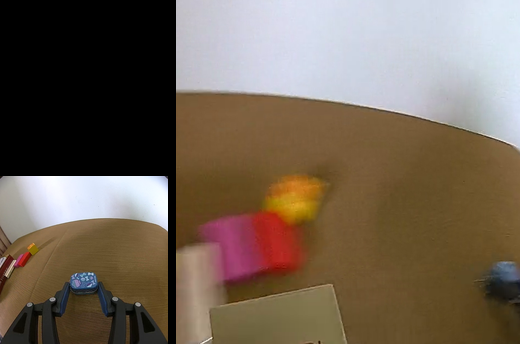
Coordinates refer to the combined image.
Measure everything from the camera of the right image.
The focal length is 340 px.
Question: Which of the pink block seen at <231, 249> or the yellow-orange box seen at <296, 197> is the shorter distance from the camera? Answer in a sentence.
Answer: Checking the pink block seen at <231, 249> against the yellow-orange box seen at <296, 197>, the one with less depth is the pink block.

Question: How much more depth does the wooden table seen at <400, 214> have than pixel <431, 294>? Answer in a sentence.
Answer: The camera's distance to the wooden table seen at <400, 214> is greater than its distance to pixel <431, 294> by 7.1 cm.

Question: Estimate the camera's range to the red block seen at <280, 242>. Answer in a sentence.
Answer: The camera's distance to the red block seen at <280, 242> comes out to 27.8 cm.

Question: Pixel <268, 166> — depth? Answer in a sentence.
Answer: In this image, the depth of pixel <268, 166> is roughly 37.1 cm.

Question: Figure out whether pixel <219, 139> or pixel <400, 61> is nearer the camera. Answer in a sentence.
Answer: From the camera's viewpoint, the closer of pixel <400, 61> and pixel <219, 139> is pixel <219, 139>.

